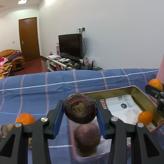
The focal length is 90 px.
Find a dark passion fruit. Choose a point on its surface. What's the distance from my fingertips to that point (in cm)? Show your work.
Where the fingertips would meet: pixel (79, 103), depth ≈ 13.1 cm
Dark passion fruit: pixel (80, 108), depth ≈ 9.9 cm
Forward = object depth - fingertip depth = 9.9 - 13.1 = -3.2 cm
Right of the fingertips ≈ 0.1 cm
Down from the fingertips ≈ -0.2 cm
Total distance = √(forward² + right² + down²) = √((-3.2)² + 0.1² + (-0.2)²) = 3.2 cm
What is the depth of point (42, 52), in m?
3.70
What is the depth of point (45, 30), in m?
2.82
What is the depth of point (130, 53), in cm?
96.1
